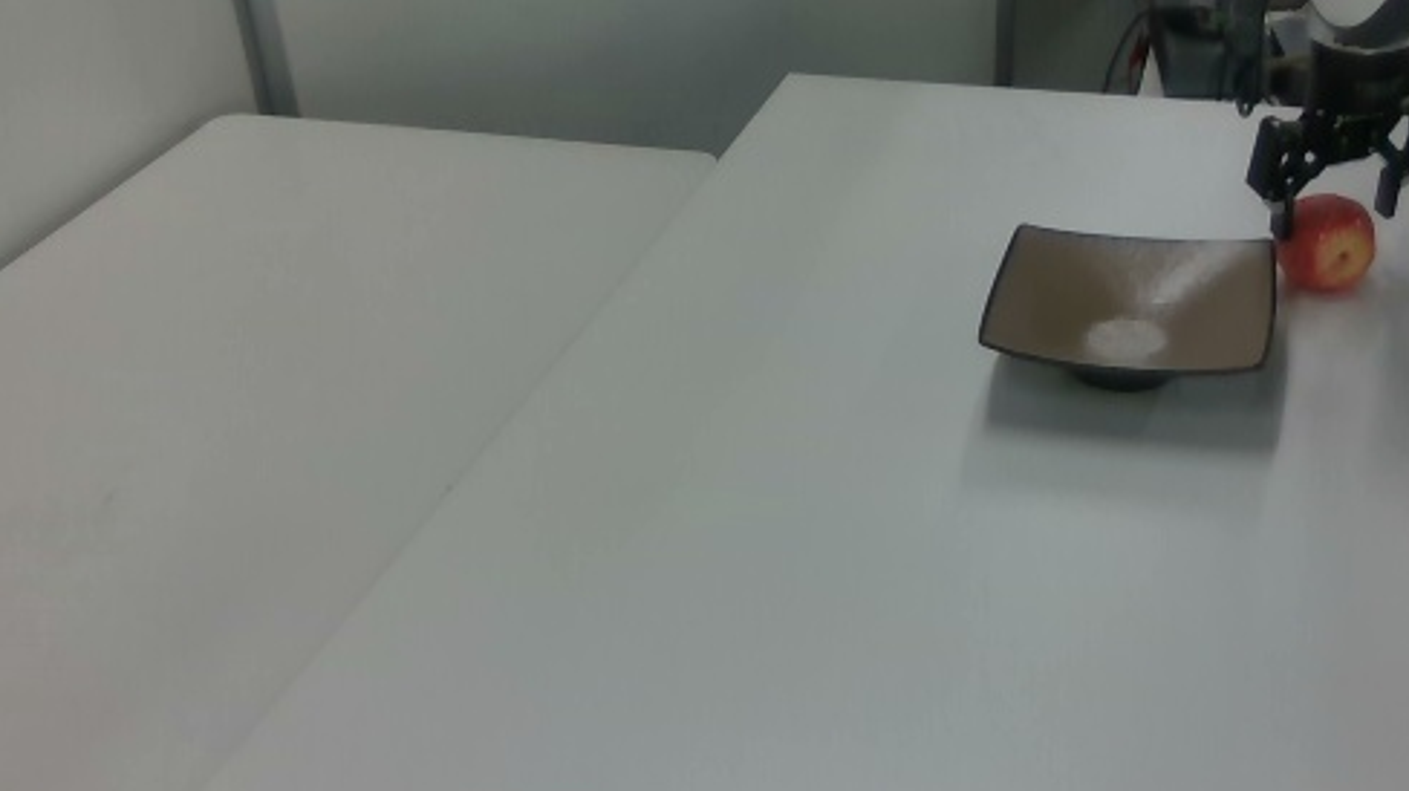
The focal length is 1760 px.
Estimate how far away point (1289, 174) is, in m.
1.426
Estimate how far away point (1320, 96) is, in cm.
136.3
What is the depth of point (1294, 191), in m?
1.413
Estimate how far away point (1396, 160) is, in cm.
141.1
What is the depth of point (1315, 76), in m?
1.362
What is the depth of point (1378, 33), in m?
1.183
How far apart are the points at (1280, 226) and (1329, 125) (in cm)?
9.1
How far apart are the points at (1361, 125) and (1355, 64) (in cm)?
7.2
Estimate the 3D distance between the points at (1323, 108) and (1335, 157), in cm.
4.7
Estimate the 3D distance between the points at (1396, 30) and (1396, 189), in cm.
28.7
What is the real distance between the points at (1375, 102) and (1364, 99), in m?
0.010
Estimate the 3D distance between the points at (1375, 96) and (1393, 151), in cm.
7.7
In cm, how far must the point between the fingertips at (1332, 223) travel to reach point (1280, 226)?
5.3
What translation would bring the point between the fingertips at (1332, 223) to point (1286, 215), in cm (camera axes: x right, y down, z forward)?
-4.7, -0.2, -2.6
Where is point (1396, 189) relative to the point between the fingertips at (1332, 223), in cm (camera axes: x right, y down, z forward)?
4.4, -2.4, -2.1
